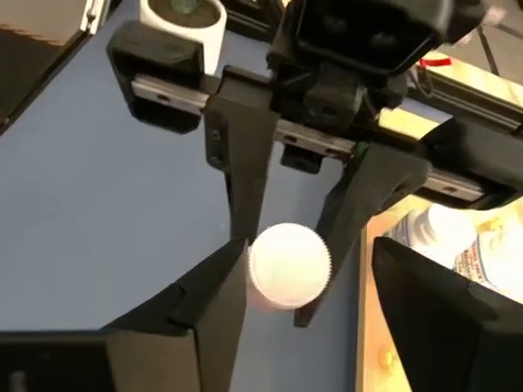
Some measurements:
the depth move for the white cap seen at (289, 254) to reach the small bottle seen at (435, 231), relative to the camera, is farther
To place the small bottle at the white cap seen at (289, 254), the robot would have to move it horizontally to the left in the image.
